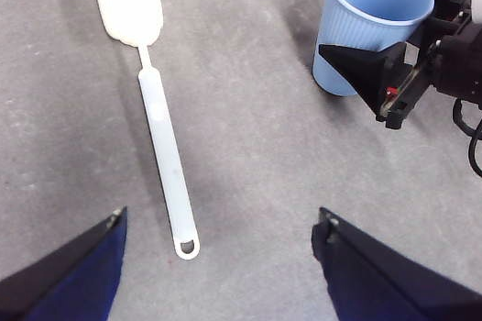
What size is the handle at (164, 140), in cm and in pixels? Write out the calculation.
True size ≈ 17.1 cm
Edges: (148, 65), (190, 259)
Size in pixels = sqrt((190 - 148)^2 + (259 - 65)^2) = 198 px
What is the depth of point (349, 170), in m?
0.39
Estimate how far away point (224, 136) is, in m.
0.38
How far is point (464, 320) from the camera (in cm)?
6.5
